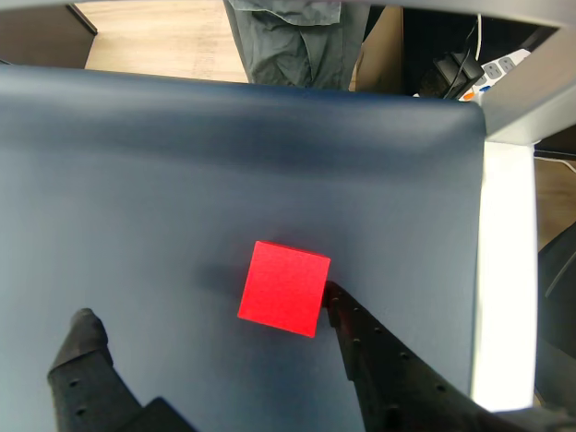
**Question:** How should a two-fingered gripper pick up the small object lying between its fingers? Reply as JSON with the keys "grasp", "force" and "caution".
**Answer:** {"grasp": "close the fingers on two opposite side faces", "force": "gentle but firm", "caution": "line the fingers up with the faces so it doesn't twist or slip"}

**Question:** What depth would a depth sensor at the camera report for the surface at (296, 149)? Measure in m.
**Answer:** 0.137 metres from the camera.

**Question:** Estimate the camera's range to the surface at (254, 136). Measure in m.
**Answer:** It's about 0.138 metres away.

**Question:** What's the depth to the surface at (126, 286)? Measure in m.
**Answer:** Its depth is about 0.133 metres.

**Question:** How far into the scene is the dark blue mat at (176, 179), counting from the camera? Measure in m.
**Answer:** The depth is 0.137 metres.

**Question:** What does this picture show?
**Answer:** A red cube sits on a dark blue surface between two black gripper fingers, with a wooden floor, some grey fabric and a power strip in the background.

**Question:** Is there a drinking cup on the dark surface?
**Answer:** No, there's no cup on it.

